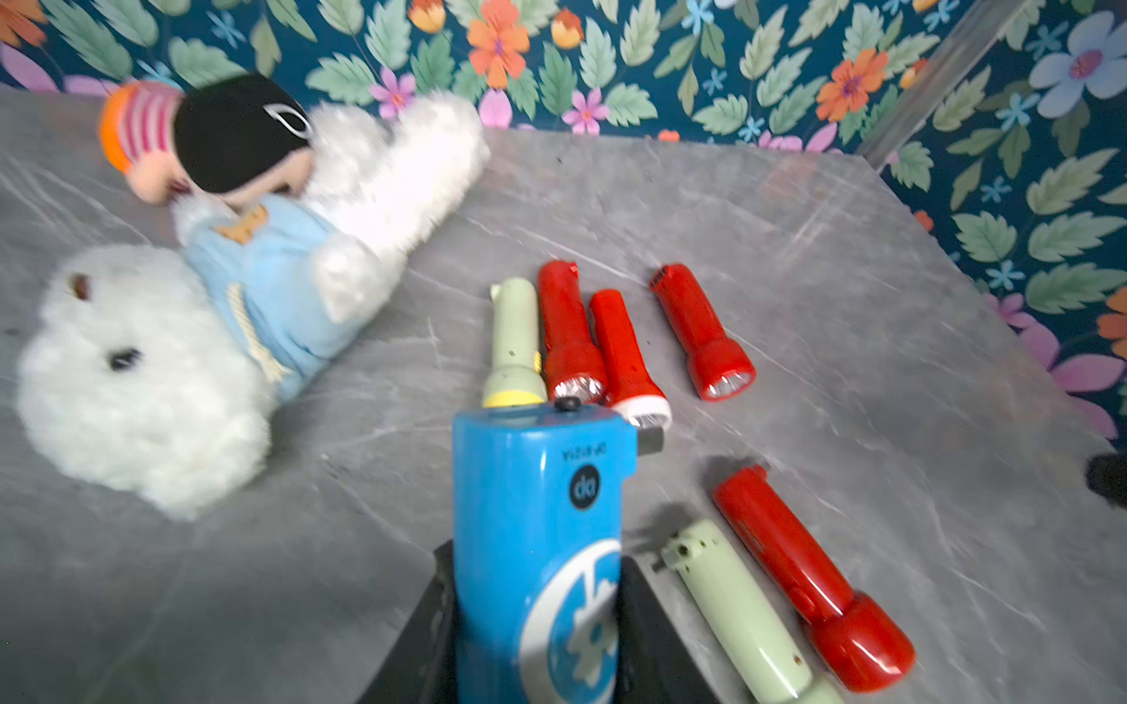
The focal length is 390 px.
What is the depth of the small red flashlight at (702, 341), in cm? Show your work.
True span: about 12.2 cm
Opposite edges: (659, 270), (734, 394)
Apparent span = sqrt((734 - 659)^2 + (394 - 270)^2) = 145 px
Distance = focal length * true span / apparent span = 390 * 12.2 / 145 = 32.8 cm
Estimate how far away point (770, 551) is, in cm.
25.0
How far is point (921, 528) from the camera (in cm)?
30.3
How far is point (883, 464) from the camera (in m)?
0.327
